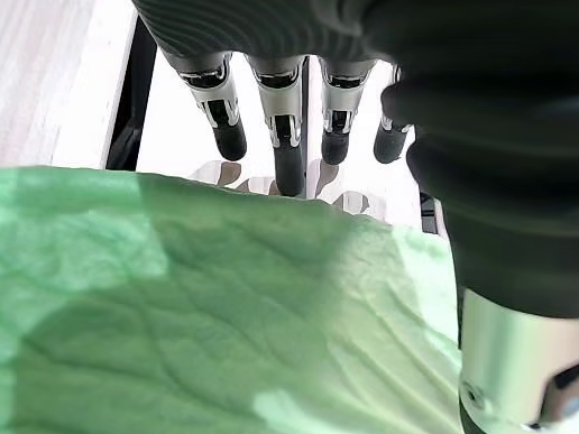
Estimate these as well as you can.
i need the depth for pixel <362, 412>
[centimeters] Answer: Estimated at 13.8 cm.
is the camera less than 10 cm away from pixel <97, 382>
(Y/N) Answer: N.
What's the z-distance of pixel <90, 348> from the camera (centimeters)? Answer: Roughly 14.3 cm.
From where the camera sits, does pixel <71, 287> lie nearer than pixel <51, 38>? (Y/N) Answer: Y.
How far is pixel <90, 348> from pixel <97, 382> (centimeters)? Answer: My estimate is 1.4 cm.
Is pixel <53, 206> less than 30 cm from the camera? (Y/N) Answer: Y.
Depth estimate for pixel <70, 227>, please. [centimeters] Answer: Around 15.8 cm.
